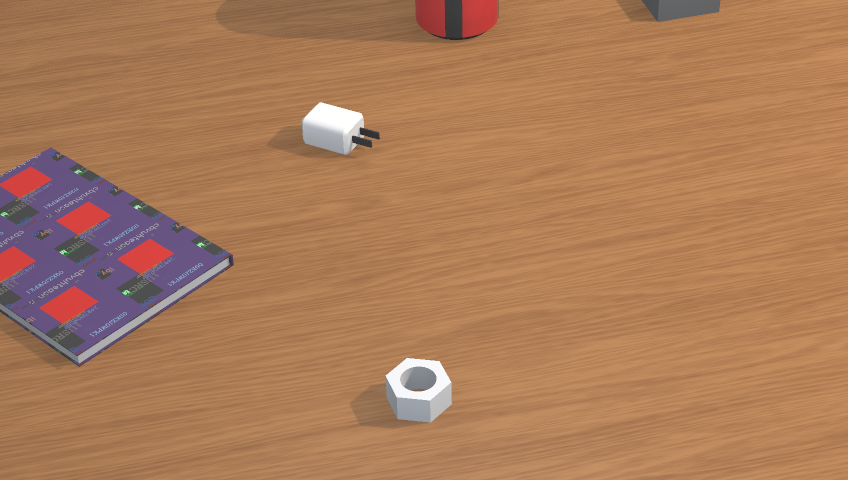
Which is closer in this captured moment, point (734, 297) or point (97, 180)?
point (734, 297)

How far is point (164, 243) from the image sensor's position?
1.25 metres

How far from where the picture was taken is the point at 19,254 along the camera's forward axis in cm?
124.2

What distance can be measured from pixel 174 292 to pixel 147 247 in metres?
0.06

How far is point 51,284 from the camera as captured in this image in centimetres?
121.3

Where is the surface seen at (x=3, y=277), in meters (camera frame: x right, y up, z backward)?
(-0.307, -0.027, -1.221)

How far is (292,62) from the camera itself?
146.2cm

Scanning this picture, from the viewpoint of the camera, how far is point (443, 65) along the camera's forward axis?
1.45 m

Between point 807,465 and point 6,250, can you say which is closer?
point 807,465

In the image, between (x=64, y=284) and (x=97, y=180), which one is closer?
(x=64, y=284)

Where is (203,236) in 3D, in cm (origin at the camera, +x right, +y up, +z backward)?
(-16.8, 0.3, -127.1)

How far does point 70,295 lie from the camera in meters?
1.20

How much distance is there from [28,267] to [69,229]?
5.0cm

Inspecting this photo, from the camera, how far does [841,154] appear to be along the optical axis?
133.4cm

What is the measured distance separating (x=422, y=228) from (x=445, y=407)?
0.20 m

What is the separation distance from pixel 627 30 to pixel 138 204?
477 millimetres

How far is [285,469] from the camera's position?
42.43 inches

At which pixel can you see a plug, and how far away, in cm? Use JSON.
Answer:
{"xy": [336, 129], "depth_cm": 133.6}
